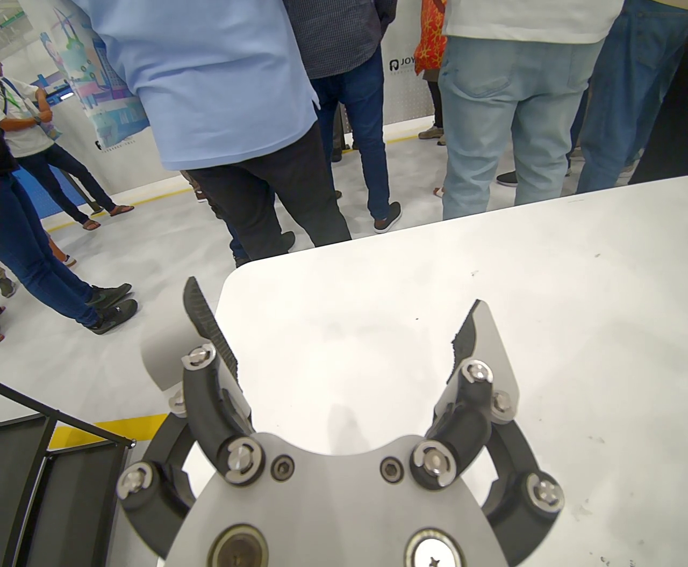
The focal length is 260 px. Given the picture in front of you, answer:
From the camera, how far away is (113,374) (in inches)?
47.09

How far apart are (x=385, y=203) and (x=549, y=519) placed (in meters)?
1.542

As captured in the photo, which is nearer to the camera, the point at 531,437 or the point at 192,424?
the point at 192,424

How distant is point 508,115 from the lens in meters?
0.639

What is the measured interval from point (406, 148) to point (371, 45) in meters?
1.509

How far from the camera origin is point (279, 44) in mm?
501

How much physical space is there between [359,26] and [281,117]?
692 mm

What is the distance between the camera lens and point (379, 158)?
1308 millimetres

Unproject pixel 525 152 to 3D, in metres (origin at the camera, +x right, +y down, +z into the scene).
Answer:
(0.569, -0.413, 0.733)

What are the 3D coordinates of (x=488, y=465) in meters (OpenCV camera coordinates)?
(0.131, 0.150, 0.210)

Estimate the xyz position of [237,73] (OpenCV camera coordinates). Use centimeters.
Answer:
(-20.3, -45.0, 50.9)

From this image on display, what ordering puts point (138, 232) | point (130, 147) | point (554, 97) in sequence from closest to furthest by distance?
1. point (554, 97)
2. point (138, 232)
3. point (130, 147)

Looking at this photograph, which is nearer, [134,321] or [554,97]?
[554,97]

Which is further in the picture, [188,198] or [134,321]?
[188,198]

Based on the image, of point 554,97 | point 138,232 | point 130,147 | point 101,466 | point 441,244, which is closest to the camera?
point 441,244

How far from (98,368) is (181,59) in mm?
1453

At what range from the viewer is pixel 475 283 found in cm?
34.7

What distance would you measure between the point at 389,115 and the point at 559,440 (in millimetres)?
2934

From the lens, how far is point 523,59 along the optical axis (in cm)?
52.6

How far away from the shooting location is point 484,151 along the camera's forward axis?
2.295 feet

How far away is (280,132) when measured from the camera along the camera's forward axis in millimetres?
602

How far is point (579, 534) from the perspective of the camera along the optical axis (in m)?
0.166

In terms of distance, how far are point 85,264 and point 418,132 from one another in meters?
3.197
